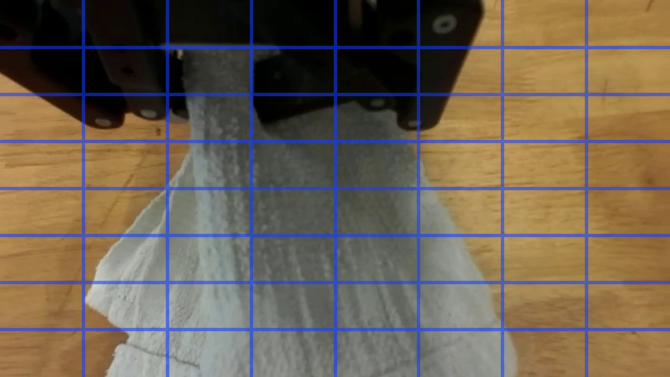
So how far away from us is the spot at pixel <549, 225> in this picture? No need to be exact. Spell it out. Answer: One hundred sixty-three millimetres
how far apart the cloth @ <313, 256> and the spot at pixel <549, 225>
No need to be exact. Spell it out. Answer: One hundred one millimetres
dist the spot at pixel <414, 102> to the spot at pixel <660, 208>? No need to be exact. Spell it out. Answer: One hundred twenty-four millimetres
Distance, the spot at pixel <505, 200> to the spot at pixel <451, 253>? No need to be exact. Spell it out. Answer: Thirty-seven millimetres
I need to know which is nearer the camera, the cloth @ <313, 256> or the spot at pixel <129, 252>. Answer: The cloth @ <313, 256>
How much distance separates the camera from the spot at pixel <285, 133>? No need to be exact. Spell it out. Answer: One hundred fifty millimetres
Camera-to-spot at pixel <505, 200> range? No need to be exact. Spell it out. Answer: One hundred seventy millimetres
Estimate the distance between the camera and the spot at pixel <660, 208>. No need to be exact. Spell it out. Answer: One hundred fifty-nine millimetres
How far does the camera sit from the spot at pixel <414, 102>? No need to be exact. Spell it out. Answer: One hundred sixteen millimetres
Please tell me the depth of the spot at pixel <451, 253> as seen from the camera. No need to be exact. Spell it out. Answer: One hundred fifty-eight millimetres
